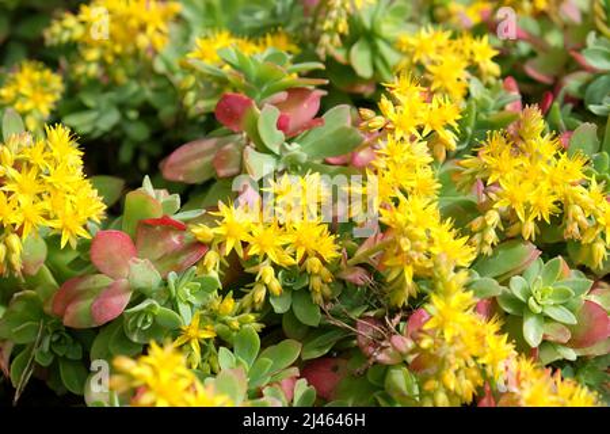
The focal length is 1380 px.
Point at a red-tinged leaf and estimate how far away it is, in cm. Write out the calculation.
Position in the image: (194, 160)
Endpoints: (163, 176), (239, 137)
Apparent size = √((239 - 163)² + (176 - 137)²) = 85 px
True size ≈ 2.7 cm
Distance = focal length × true size / apparent size = 1380 × 2.7 / 85 = 43.8 cm
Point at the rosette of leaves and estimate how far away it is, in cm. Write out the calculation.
Position in the image: (267, 139)
Endpoints: (161, 163), (351, 120)
Apparent size = √((351 - 161)² + (163 - 120)²) = 195 px
True size ≈ 6.1 cm
Distance = focal length × true size / apparent size = 1380 × 6.1 / 195 = 43.2 cm
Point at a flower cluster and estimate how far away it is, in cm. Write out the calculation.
Position in the image: (275, 236)
Endpoints: (197, 236), (335, 235)
Apparent size = √((335 - 197)² + (236 - 235)²) = 138 px
True size ≈ 3.9 cm
Distance = focal length × true size / apparent size = 1380 × 3.9 / 138 = 39.0 cm
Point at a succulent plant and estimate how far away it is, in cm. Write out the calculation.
Position in the image: (545, 297)
Endpoints: (515, 315), (583, 274)
Apparent size = √((583 - 515)² + (315 - 274)²) = 79 px
True size ≈ 2.3 cm
Distance = focal length × true size / apparent size = 1380 × 2.3 / 79 = 40.2 cm
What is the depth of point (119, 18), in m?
0.497
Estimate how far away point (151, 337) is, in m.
0.392
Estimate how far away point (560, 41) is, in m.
0.498
